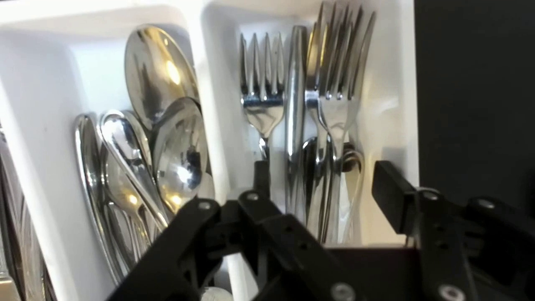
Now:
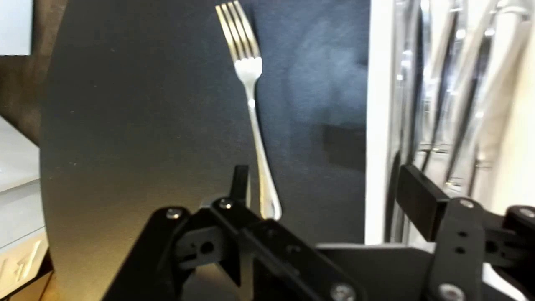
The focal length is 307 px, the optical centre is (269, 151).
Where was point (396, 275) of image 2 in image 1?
on the gripper
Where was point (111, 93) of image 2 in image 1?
out of view
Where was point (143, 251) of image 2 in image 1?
on the gripper
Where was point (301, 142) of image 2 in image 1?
out of view
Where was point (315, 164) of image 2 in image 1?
out of view
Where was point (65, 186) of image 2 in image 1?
out of view
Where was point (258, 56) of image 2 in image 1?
out of view
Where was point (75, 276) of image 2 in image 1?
out of view
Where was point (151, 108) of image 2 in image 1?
out of view
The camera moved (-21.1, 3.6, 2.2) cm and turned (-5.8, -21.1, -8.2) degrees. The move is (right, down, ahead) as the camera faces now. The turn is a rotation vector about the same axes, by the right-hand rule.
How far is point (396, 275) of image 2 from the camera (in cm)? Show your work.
In image 1: it moves with the camera, so can't triangulate
Depth: about 8.4 cm
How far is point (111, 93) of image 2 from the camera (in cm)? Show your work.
In image 1: out of view, so can't triangulate
Depth: about 33.2 cm
